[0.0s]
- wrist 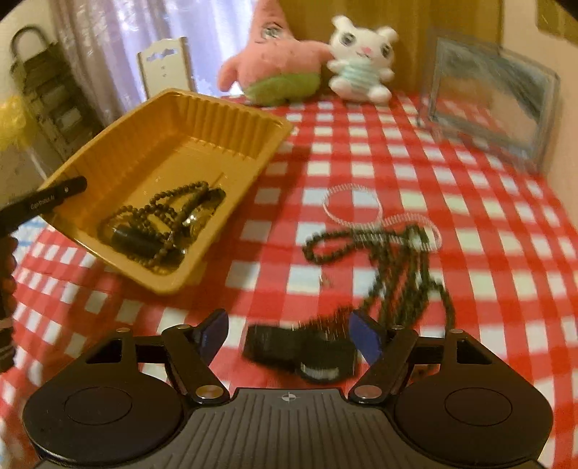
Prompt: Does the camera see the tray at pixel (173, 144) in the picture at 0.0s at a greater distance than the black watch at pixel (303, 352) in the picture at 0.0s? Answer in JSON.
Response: {"result": true}

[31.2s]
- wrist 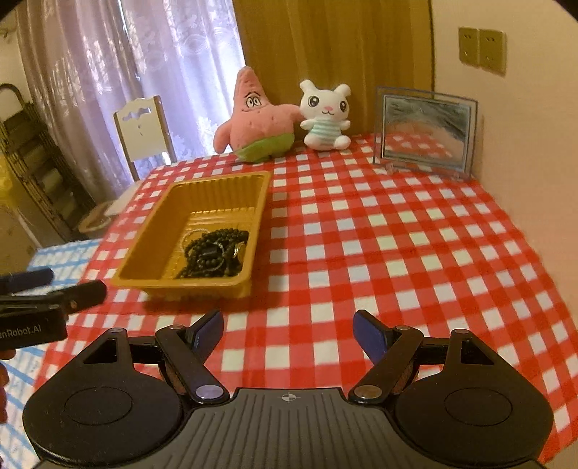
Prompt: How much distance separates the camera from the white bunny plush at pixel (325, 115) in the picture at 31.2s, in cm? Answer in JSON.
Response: {"result_cm": 58.5}

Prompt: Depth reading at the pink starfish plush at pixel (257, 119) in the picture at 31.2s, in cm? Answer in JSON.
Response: {"result_cm": 57.5}

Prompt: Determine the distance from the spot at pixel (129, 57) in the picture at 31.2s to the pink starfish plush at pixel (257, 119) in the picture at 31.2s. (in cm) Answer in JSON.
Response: {"result_cm": 133.8}

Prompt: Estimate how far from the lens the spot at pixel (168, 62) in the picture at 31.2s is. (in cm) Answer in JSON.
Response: {"result_cm": 118.2}

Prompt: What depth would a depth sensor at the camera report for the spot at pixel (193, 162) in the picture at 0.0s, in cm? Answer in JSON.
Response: {"result_cm": 34.6}

